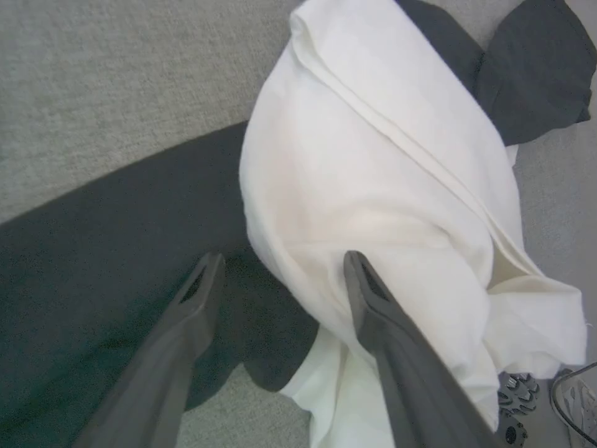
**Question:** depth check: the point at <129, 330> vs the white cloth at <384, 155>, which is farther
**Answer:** white cloth at <384, 155>

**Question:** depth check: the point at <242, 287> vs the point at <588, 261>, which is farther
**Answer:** point at <588, 261>

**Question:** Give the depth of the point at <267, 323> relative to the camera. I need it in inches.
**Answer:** 4.9

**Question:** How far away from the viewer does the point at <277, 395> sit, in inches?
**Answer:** 5.2

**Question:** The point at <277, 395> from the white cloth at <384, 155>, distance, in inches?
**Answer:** 4.5

